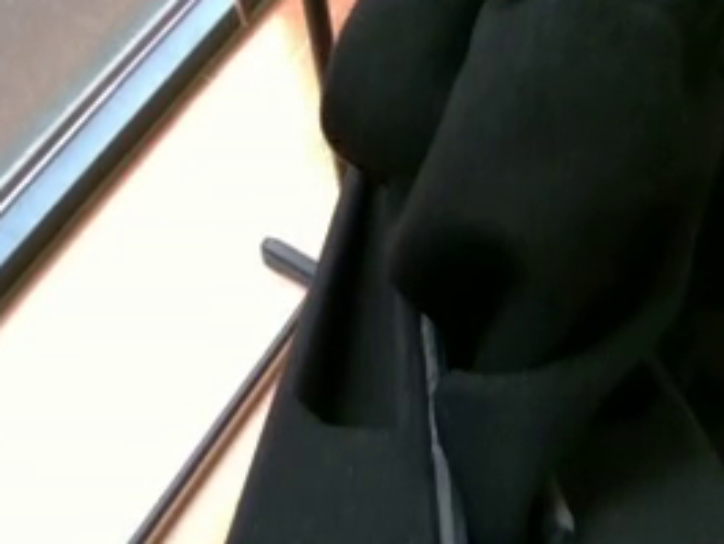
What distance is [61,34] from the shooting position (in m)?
1.343

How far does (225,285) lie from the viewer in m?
1.370

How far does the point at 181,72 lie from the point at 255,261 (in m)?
0.353

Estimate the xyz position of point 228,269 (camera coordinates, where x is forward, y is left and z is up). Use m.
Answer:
(1.380, 0.203, 0.007)

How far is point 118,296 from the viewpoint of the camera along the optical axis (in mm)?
1352

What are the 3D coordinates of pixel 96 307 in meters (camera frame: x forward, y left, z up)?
(1.344, 0.392, -0.050)

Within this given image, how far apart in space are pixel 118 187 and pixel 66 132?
11.6 cm

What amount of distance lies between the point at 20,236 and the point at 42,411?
255 millimetres

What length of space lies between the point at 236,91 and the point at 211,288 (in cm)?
35.6

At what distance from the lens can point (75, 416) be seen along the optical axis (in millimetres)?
1282

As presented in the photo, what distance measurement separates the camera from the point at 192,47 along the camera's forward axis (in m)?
1.470

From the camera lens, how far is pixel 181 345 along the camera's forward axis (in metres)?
1.331

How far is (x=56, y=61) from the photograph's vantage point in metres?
1.357

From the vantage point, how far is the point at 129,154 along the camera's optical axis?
144.4cm

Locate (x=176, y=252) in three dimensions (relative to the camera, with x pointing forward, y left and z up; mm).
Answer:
(1384, 284, 32)

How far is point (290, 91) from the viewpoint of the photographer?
150.3cm
